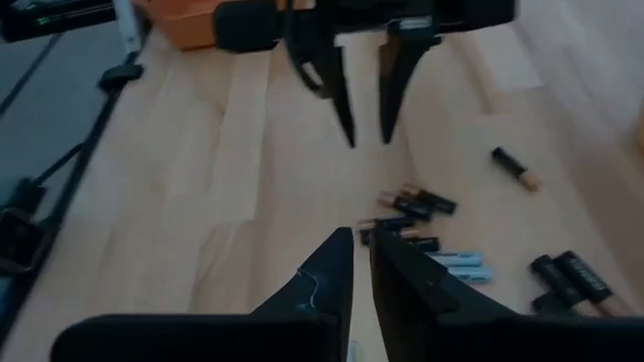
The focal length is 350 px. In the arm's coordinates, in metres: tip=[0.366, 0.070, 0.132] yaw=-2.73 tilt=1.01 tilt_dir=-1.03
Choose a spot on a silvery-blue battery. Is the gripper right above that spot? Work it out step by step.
Silvery-blue battery: at (457, 260)
Where the gripper would land: (385, 342)
Offset right in the image ≈ 0.053 m
Offset up in the image ≈ 0.048 m
Image right, in the arm's axes = (cos(yaw), sin(yaw)) = (cos(-2.73), sin(-2.73)) = (-0.916, -0.400)
Image up, in the arm's axes = (-sin(yaw), cos(yaw)) = (0.400, -0.916)
Move = offset right * image right + offset up * image up = 0.053 * (-0.916, -0.400) + 0.048 * (0.400, -0.916) = (-0.029, -0.065) m
Goal = tip + move = (0.366, 0.070) + (-0.029, -0.065) = (0.337, 0.005) m
Length of the move = sqrt((-0.029)^2 + (-0.065)^2) = 0.071 m
Lined up (within 0.02 m)? 0.071 >= 0.02, so no
